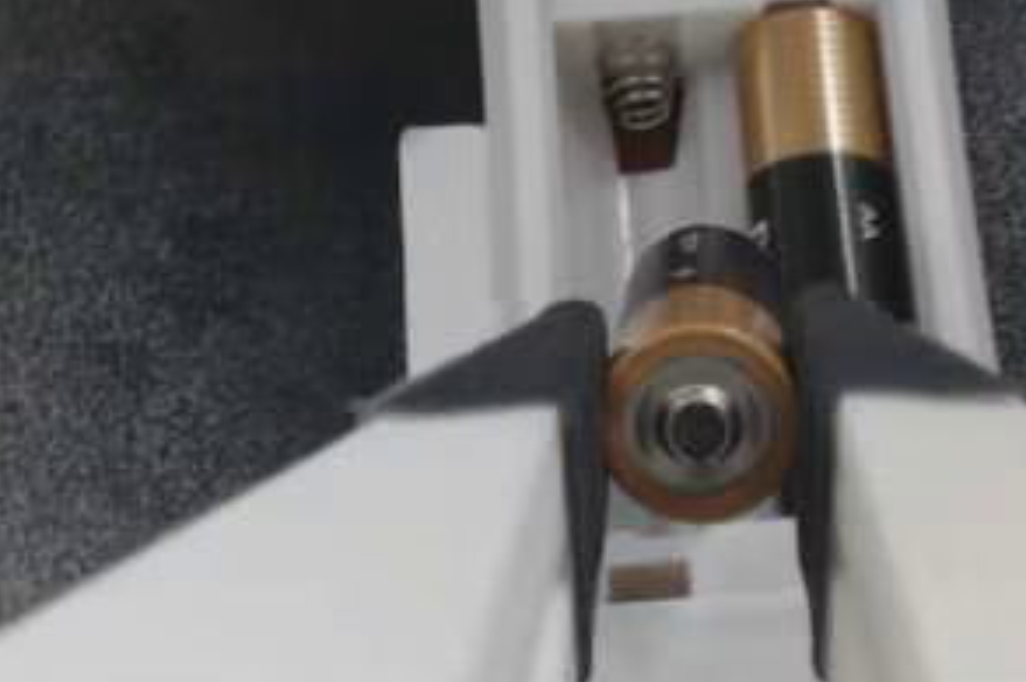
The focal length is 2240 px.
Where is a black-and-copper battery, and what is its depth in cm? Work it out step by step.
Pixel: (814, 96)
Opposite edges: (749, 174), (892, 155)
Span in the image = sqrt((892 - 749)^2 + (174 - 155)^2) = 144 px
Actual span ≈ 1.3 cm
Depth = focal length * actual span / span in the image = 2240 * 1.3 / 144 = 20.2 cm
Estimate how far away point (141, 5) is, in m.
0.24
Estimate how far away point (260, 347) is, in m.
0.22
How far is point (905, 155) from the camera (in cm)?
20.0
